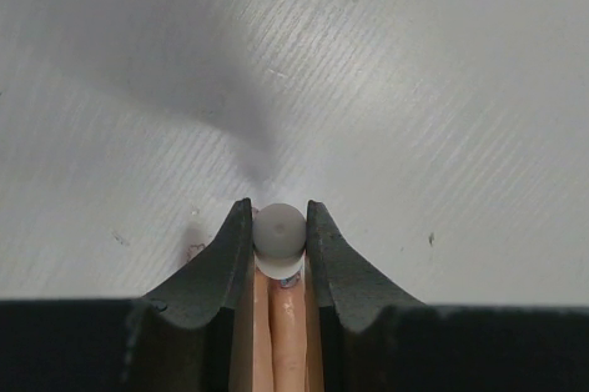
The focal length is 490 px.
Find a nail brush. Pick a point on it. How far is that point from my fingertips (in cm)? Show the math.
Where the fingertips would meet: pixel (282, 211), depth ≈ 14.9 cm
Nail brush: pixel (280, 232), depth ≈ 13.1 cm
Ahead = object depth - fingertip depth = 13.1 - 14.9 = -1.8 cm
Right of the fingertips ≈ 0.0 cm
Down from the fingertips ≈ 0.4 cm
Total distance = √(ahead² + right² + down²) = √((-1.8)² + 0.0² + 0.4²) = 1.8 cm
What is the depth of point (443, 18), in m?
0.165
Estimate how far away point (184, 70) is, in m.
0.157
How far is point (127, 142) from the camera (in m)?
0.165
